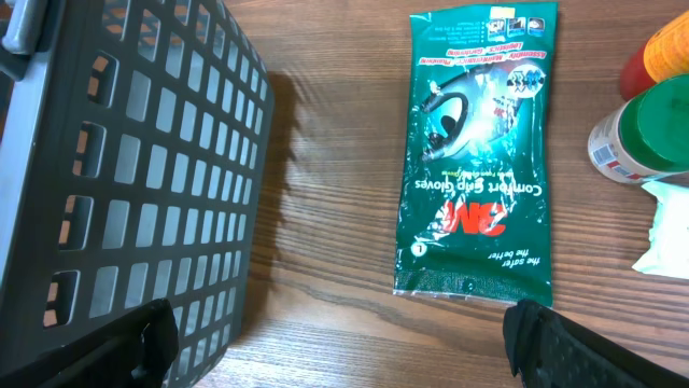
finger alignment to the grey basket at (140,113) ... left by 11.6 centimetres and up by 2.7 centimetres
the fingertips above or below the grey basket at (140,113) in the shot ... below
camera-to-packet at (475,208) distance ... 33.1 centimetres
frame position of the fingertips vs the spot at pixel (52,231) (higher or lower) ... lower
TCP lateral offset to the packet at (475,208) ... right by 12.3 centimetres
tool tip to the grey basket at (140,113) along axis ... 12.6 centimetres
